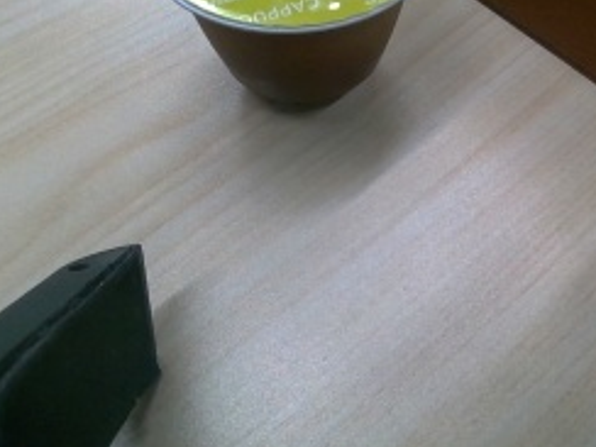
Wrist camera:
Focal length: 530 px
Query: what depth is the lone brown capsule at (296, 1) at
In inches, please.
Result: 3.6 in, roughly.
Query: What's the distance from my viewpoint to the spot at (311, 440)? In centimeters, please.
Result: About 9.3 cm.
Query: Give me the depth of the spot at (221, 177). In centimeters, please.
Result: That's 12.0 cm.
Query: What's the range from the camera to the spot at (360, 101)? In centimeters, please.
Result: That's 12.7 cm.
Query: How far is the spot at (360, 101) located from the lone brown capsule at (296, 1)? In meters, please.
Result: approx 0.040 m
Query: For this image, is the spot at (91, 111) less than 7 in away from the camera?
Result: yes
